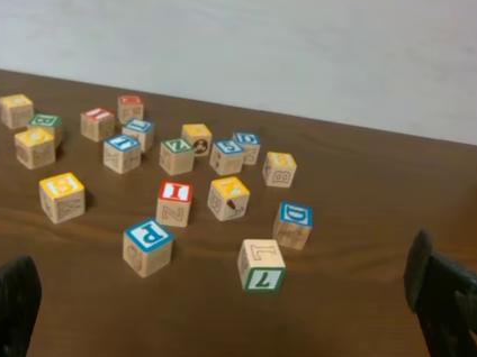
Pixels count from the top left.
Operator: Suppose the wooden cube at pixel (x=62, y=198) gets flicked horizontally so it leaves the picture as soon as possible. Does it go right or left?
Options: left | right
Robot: left
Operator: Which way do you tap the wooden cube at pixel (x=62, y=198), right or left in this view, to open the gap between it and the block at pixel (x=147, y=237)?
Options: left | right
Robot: left
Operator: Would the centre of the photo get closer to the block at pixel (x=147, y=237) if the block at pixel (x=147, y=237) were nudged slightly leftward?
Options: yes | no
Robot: no
